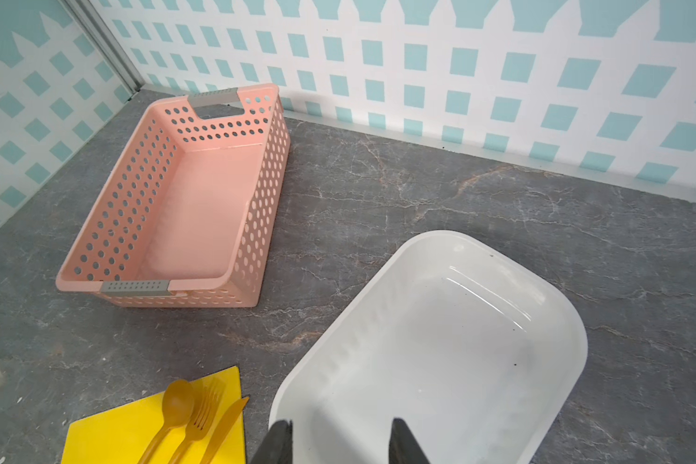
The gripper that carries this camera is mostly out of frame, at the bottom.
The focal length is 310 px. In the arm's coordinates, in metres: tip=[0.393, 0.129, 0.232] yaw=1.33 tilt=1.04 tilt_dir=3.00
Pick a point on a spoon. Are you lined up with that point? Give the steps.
Spoon: at (177, 403)
Where the gripper would land, going straight down: (377, 463)
Offset right in the image ≈ -0.201 m
Offset up in the image ≈ 0.052 m
Image right, in the arm's axes = (cos(yaw), sin(yaw)) = (cos(1.33), sin(1.33)) = (0.238, 0.971)
Image up, in the arm's axes = (-sin(yaw), cos(yaw)) = (-0.971, 0.238)
Move = offset right × image right + offset up × image up = -0.201 × (0.238, 0.971) + 0.052 × (-0.971, 0.238) = (-0.098, -0.183) m
New position = tip + move = (0.393, 0.129) + (-0.098, -0.183) = (0.295, -0.054) m
Length of the move = √((-0.098)² + (-0.183)²) = 0.208 m
Lined up (within 0.02 m)? 0.208 ≥ 0.02, so no
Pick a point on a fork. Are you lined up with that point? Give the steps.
Fork: at (209, 395)
Where the gripper would land, going straight down: (377, 463)
Offset right in the image ≈ -0.173 m
Offset up in the image ≈ 0.059 m
Image right, in the arm's axes = (cos(yaw), sin(yaw)) = (cos(1.33), sin(1.33)) = (0.238, 0.971)
Image up, in the arm's axes = (-sin(yaw), cos(yaw)) = (-0.971, 0.238)
Move = offset right × image right + offset up × image up = -0.173 × (0.238, 0.971) + 0.059 × (-0.971, 0.238) = (-0.098, -0.154) m
New position = tip + move = (0.393, 0.129) + (-0.098, -0.154) = (0.295, -0.025) m
Length of the move = √((-0.098)² + (-0.154)²) = 0.183 m
Lined up (within 0.02 m)? 0.183 ≥ 0.02, so no
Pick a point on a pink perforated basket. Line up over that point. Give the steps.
Pink perforated basket: at (171, 245)
Where the gripper would land, going straight down: (377, 463)
Offset right in the image ≈ -0.271 m
Offset up in the image ≈ 0.249 m
Image right, in the arm's axes = (cos(yaw), sin(yaw)) = (cos(1.33), sin(1.33)) = (0.238, 0.971)
Image up, in the arm's axes = (-sin(yaw), cos(yaw)) = (-0.971, 0.238)
Move = offset right × image right + offset up × image up = -0.271 × (0.238, 0.971) + 0.249 × (-0.971, 0.238) = (-0.306, -0.204) m
New position = tip + move = (0.393, 0.129) + (-0.306, -0.204) = (0.087, -0.075) m
Length of the move = √((-0.306)² + (-0.204)²) = 0.368 m
Lined up before the move (within 0.02 m)? 0.368 ≥ 0.02, so no
